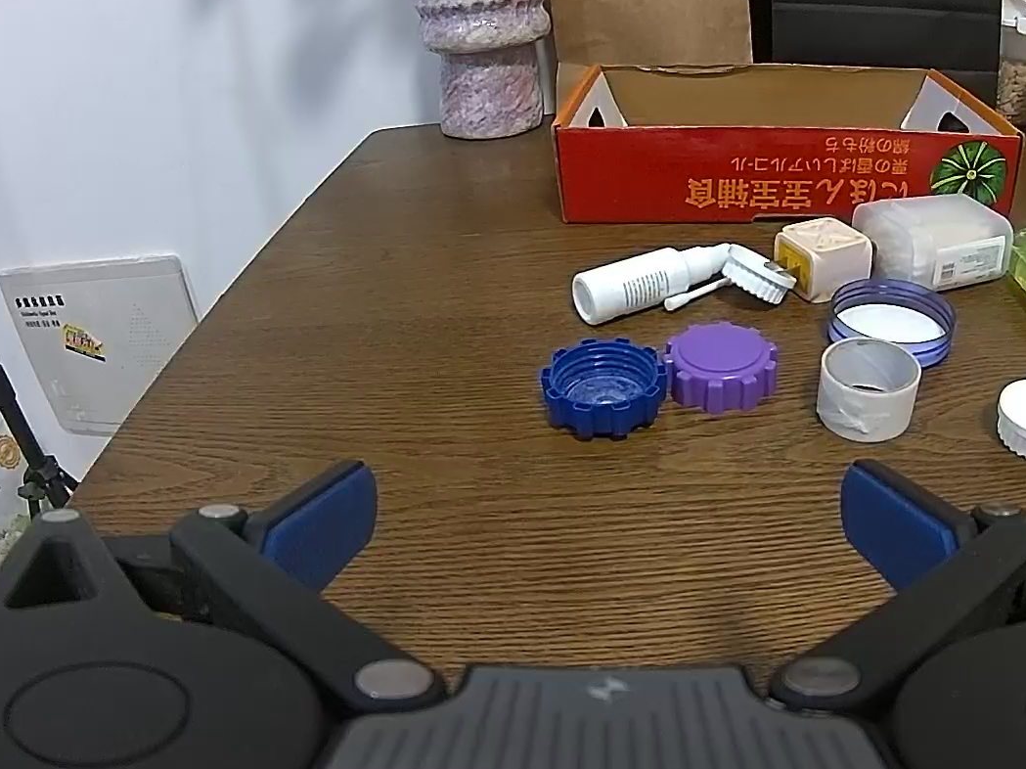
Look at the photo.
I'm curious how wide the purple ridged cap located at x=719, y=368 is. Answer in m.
0.050 m.
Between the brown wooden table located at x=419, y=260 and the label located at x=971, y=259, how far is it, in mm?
353 mm.
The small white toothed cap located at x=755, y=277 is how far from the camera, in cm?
38.5 cm.
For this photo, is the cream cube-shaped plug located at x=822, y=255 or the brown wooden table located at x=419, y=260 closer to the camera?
The cream cube-shaped plug.
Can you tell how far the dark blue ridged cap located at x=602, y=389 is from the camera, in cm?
31.7 cm.
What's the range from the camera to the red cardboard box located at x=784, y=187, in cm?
48.7 cm.
